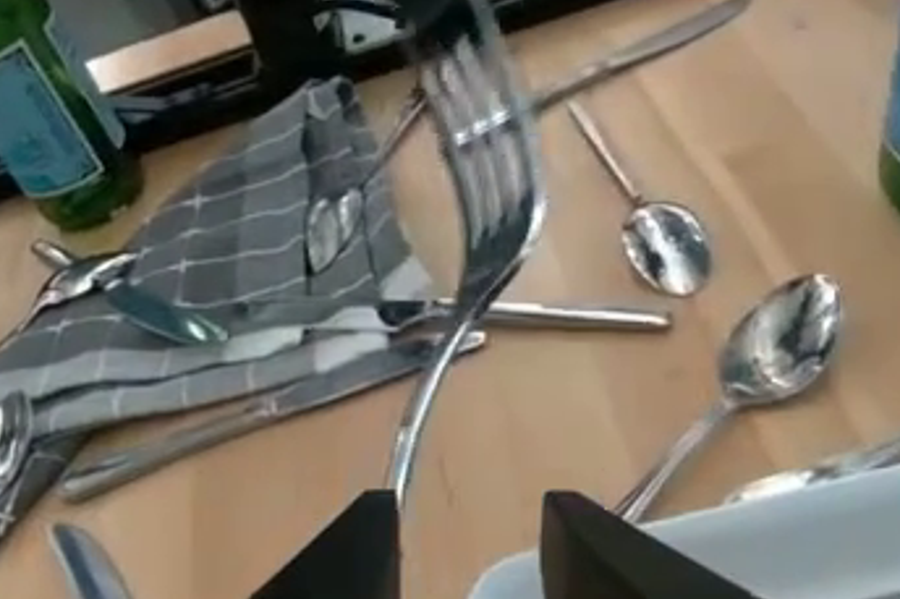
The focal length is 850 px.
Reading this image like a line of English text, which would you reach first, the slim utensil at 370,370 or the spoon at 780,343?
Answer: the slim utensil
A crop window is centered on the slim utensil at 370,370. To re-center it on the spoon at 780,343, which way should it slide, right or left?
Answer: right
